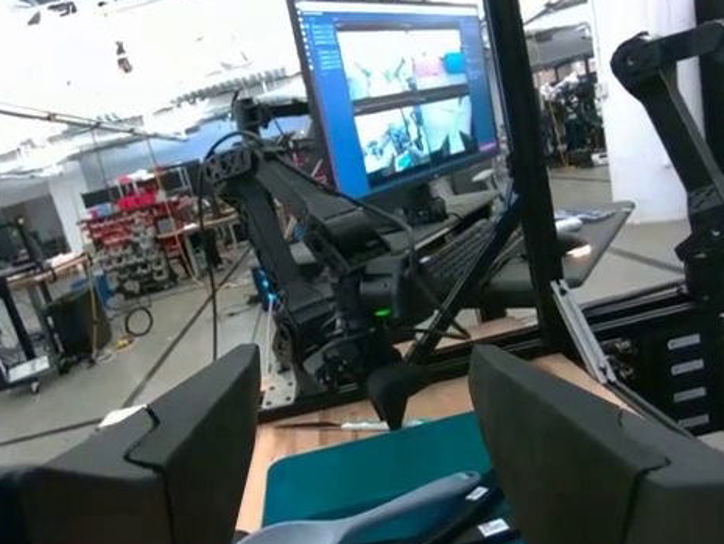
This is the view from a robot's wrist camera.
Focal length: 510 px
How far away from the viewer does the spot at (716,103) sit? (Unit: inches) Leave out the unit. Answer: 162.3
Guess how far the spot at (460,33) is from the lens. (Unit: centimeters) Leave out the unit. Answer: 132.8
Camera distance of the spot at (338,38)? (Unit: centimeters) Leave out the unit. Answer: 102.8
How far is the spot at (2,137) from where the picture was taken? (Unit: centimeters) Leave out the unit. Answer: 467.9
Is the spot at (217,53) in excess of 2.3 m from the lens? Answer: Yes
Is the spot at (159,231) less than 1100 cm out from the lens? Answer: Yes
